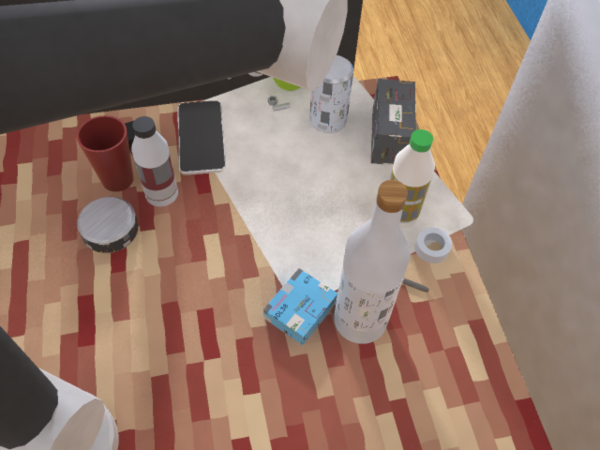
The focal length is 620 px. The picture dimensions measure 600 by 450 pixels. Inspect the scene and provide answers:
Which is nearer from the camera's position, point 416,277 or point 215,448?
point 215,448

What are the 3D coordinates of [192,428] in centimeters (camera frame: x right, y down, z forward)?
(-13.7, 25.9, 78.5)

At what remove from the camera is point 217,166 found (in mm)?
1013

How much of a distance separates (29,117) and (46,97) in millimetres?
17

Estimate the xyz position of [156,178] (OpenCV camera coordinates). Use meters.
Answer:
(-0.214, -0.069, 0.917)

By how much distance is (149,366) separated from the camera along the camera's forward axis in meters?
0.830

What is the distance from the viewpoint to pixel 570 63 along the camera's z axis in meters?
1.056

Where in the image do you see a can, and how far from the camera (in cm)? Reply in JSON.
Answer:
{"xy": [108, 224], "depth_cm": 91.2}

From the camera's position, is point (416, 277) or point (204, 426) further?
point (416, 277)

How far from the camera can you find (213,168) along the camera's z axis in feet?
3.316

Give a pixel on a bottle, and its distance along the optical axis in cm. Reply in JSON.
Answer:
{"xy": [414, 174], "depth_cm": 85.8}

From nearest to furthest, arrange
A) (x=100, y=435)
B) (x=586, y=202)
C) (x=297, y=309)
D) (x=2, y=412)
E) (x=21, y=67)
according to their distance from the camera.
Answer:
(x=21, y=67), (x=2, y=412), (x=100, y=435), (x=297, y=309), (x=586, y=202)

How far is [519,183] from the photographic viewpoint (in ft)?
4.236

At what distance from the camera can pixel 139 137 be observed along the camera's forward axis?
859 mm

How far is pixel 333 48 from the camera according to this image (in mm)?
633

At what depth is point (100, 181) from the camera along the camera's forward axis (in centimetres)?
97.9

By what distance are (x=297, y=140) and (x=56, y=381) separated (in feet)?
1.858

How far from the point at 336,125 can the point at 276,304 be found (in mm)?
357

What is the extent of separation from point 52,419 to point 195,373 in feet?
0.761
